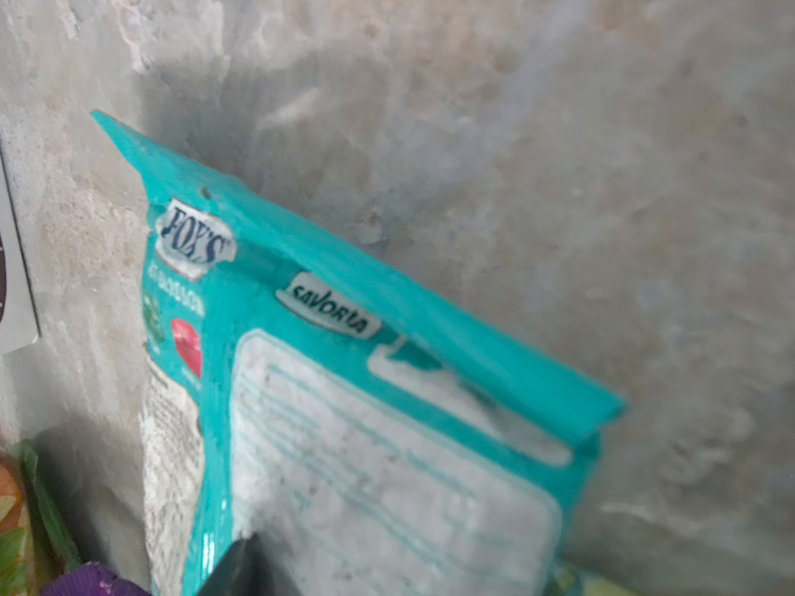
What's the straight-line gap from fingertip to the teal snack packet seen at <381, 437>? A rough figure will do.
Estimated at 4 cm.
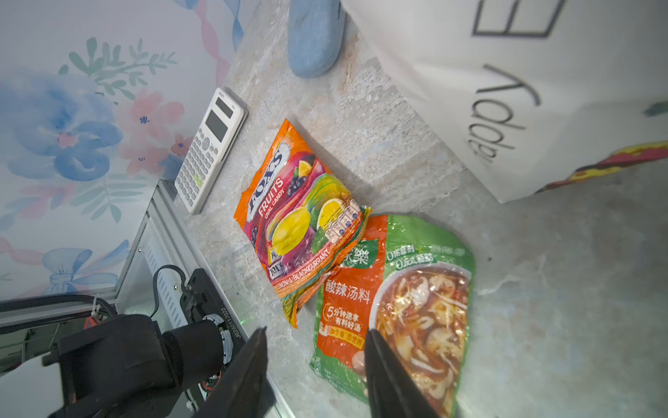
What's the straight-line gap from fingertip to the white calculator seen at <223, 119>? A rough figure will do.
Estimated at 32 cm.
